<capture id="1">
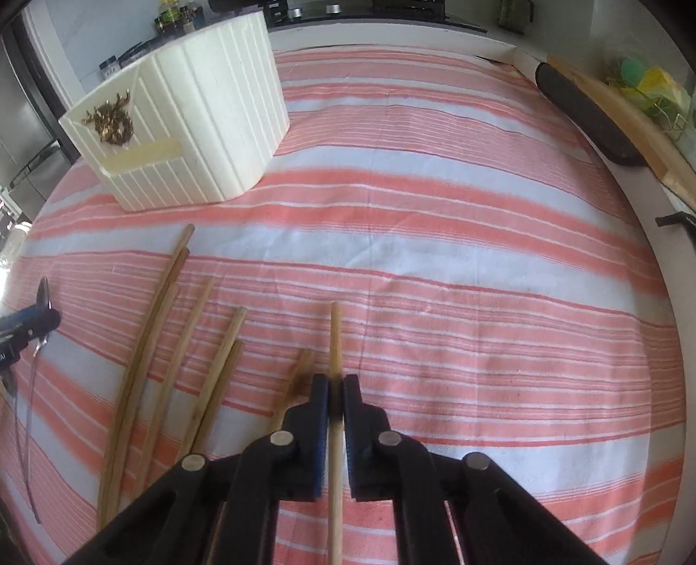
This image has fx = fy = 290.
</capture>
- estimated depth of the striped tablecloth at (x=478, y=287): 14.5 centimeters.
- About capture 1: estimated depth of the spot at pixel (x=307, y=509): 9.7 centimeters.
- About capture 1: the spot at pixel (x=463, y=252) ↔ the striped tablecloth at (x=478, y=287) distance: 2.3 centimeters.
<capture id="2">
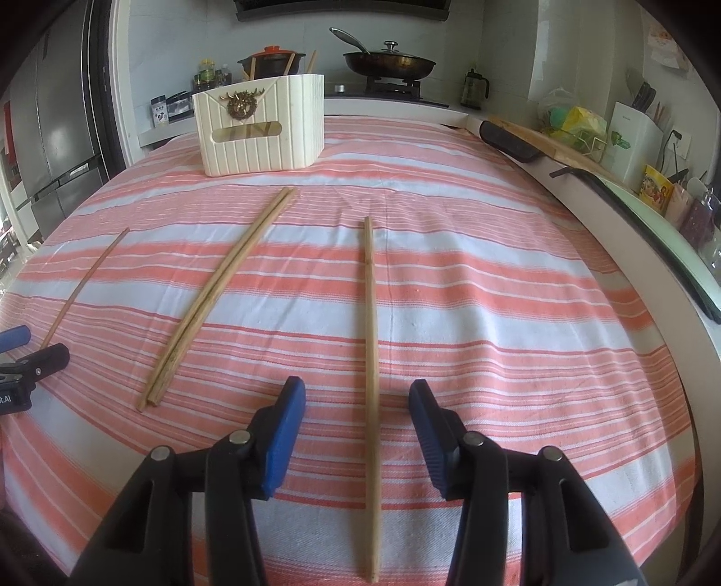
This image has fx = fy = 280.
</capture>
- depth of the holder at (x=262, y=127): 26.1 centimeters.
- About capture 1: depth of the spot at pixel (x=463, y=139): 21.2 centimeters.
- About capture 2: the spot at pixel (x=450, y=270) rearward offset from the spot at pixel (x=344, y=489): 8.8 centimeters.
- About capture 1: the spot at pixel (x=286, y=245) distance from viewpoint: 16.7 centimeters.
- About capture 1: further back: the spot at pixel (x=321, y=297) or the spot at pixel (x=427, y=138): The spot at pixel (x=427, y=138).
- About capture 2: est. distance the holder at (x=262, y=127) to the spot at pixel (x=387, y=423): 33.0 centimeters.
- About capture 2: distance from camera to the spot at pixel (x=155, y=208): 25.4 centimeters.
